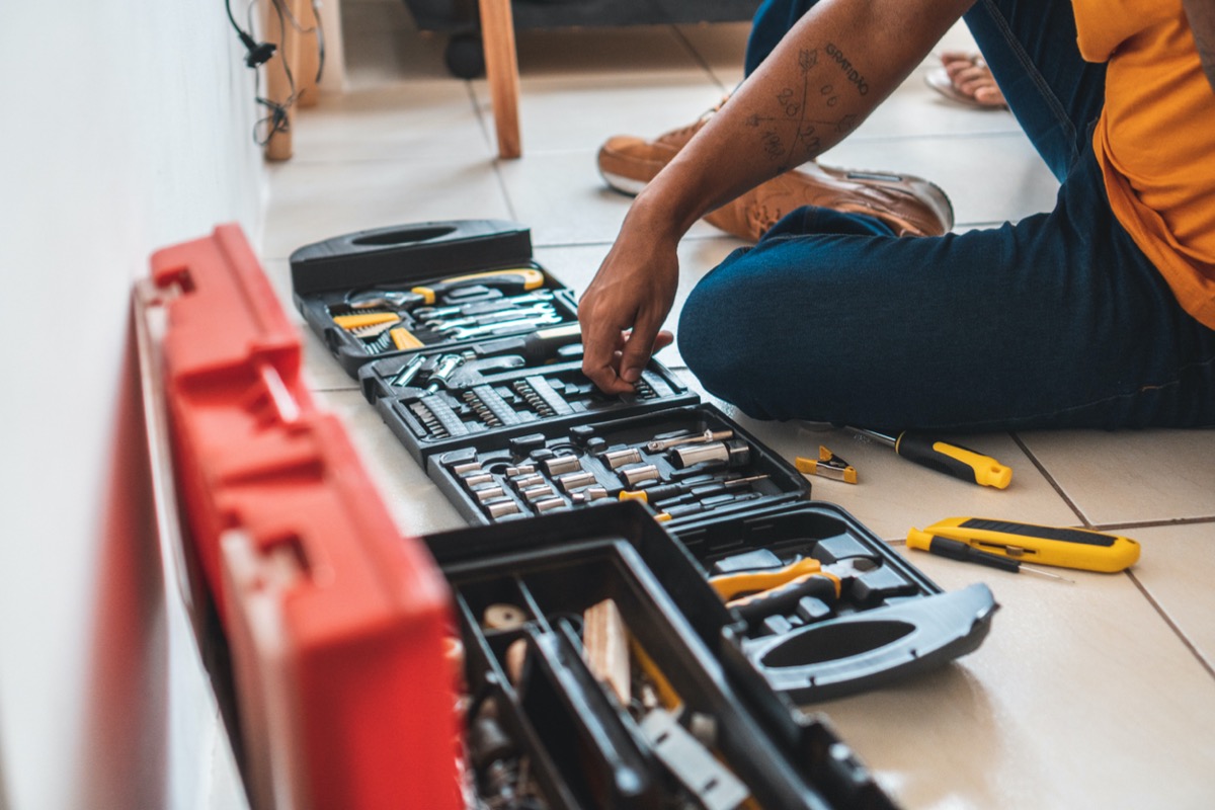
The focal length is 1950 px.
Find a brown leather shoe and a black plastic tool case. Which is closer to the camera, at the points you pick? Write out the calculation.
Brown leather shoe: pixel (838, 194), depth ≈ 174.2 cm
Black plastic tool case: pixel (584, 462), depth ≈ 140.4 cm
Comparison: 140.4 < 174.2
Closer to the camera: black plastic tool case
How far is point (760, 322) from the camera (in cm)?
144.5
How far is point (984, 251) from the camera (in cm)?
142.9
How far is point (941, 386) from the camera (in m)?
1.433
